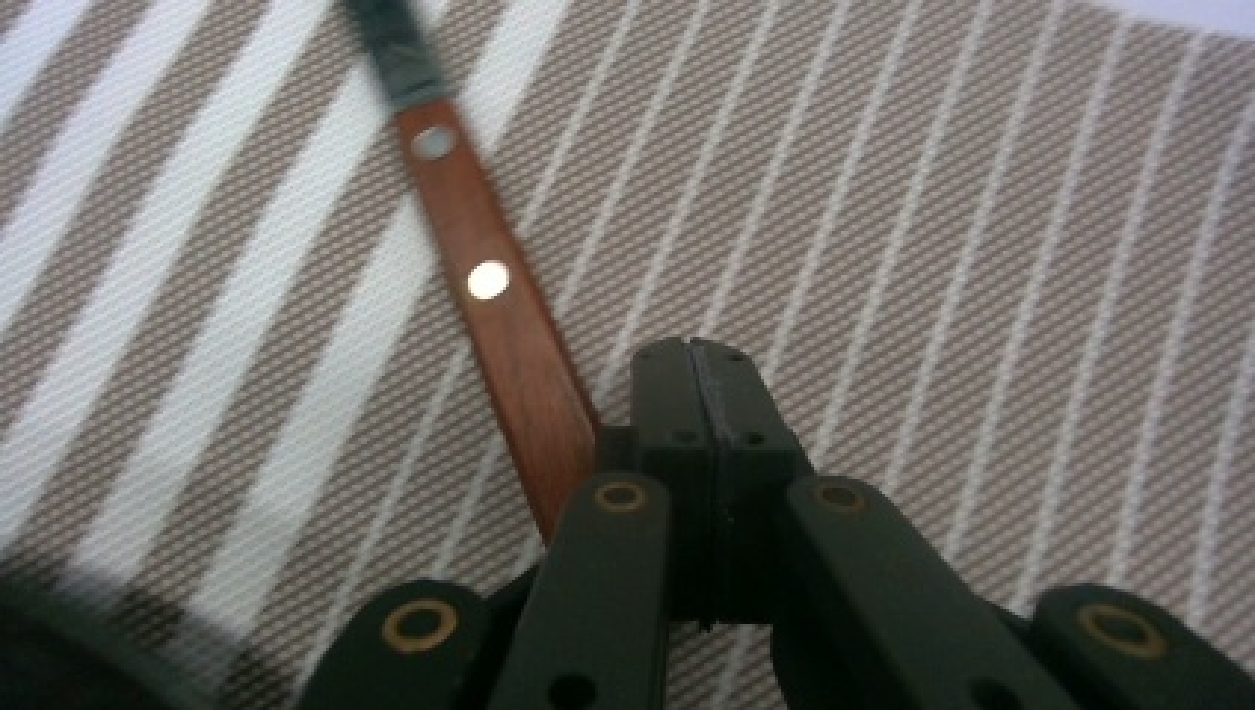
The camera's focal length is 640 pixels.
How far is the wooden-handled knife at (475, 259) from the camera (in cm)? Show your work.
Physical size ≈ 1.3 cm
Edges: (443, 271), (516, 245)
Size in the image = √((516 − 443)² + (271 − 245)²) = 77 px
Distance = focal length × physical size / size in the image = 640 × 1.3 / 77 = 10.8 cm
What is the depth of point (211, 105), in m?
0.13
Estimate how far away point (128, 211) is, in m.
0.12
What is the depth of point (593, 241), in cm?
11.9
